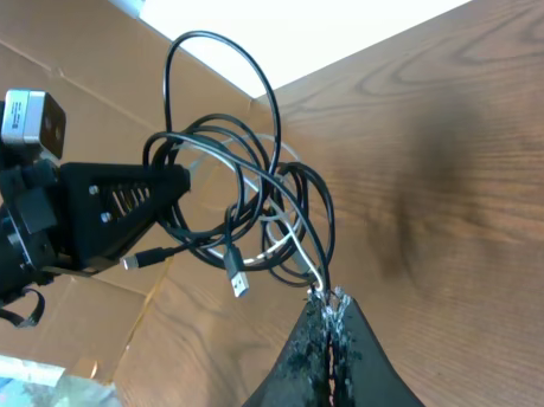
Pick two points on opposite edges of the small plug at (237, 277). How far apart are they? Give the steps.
True size ≈ 3.4 cm
Edges: (229, 246), (242, 295)
Apparent size = √((242 − 229)² + (295 − 246)²) = 51 px
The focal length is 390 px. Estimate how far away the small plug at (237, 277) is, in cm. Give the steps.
Distance = focal length × true size / apparent size = 390 × 3.4 / 51 = 26.0 cm
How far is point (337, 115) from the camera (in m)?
0.672
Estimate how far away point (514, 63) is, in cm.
41.6
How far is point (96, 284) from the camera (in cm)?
89.8
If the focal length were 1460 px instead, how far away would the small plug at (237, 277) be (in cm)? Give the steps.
Distance = focal length × true size / apparent size = 1460 × 3.4 / 51 = 97.3 cm
